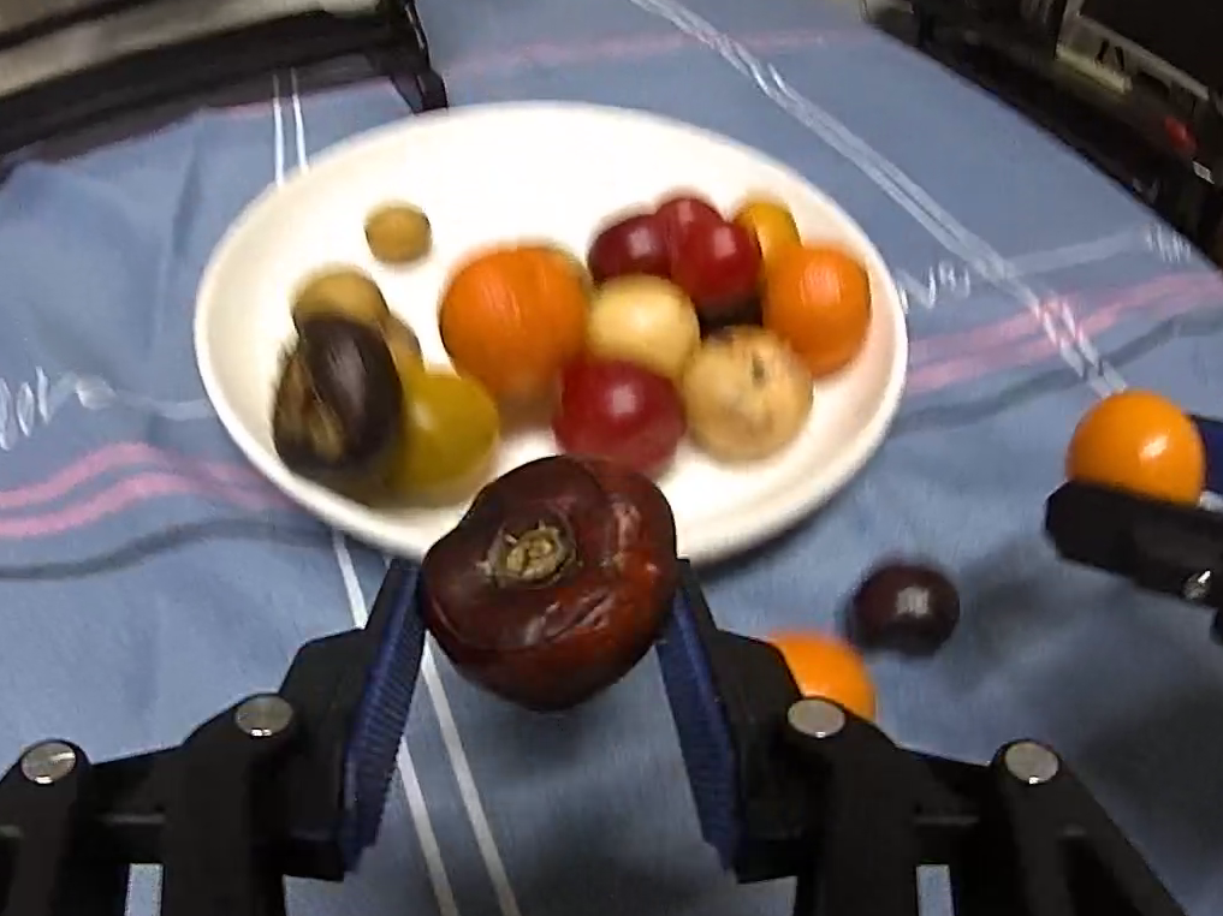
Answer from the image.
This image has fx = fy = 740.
If a ripple spread out evenly in all directions from the camera, which object would it pass first, the dark plum or the wrinkled dark-red fruit at x=550, y=583?
Answer: The wrinkled dark-red fruit.
With 12 o'clock as straight ahead, which is closer to the direction of the dark plum for a viewer in front of the camera looking back at it: 3 o'clock or 9 o'clock?
Answer: 9 o'clock.
Along the camera's left-right direction, which way would the dark plum have to move to get closer to the wrinkled dark-red fruit at x=550, y=583: right or left?
Answer: Left.
